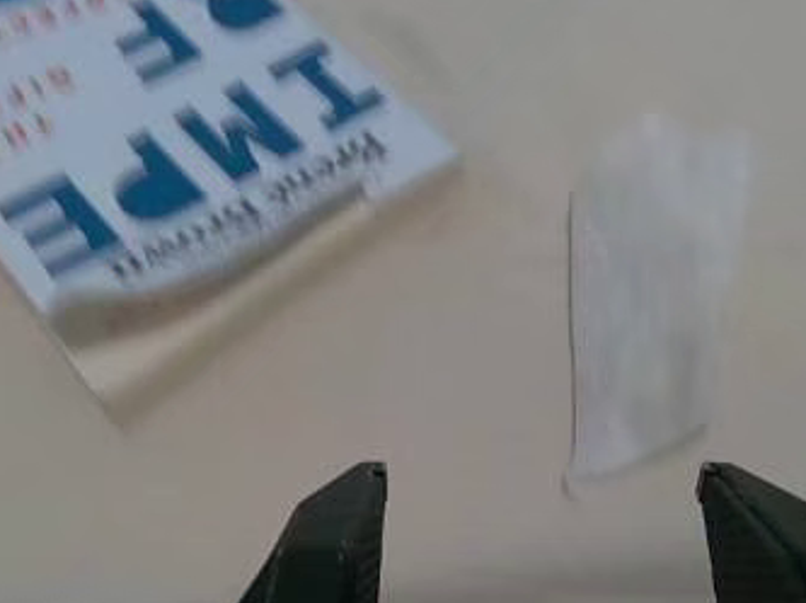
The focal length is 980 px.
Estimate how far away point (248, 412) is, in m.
0.301
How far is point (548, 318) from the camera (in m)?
0.306
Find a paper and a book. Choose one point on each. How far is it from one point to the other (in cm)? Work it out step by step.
Paper: pixel (652, 289), depth ~ 30.4 cm
Book: pixel (127, 122), depth ~ 32.9 cm
Gap in the image plane ~ 18.1 cm
Depth gap = 32.9 - 30.4 = 2.5 cm
Straight-line distance = sqrt(gap in the image plane**2 + depth gap**2) = sqrt(18.1**2 + 2.5**2) = 18.3 cm
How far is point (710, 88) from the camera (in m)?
0.341
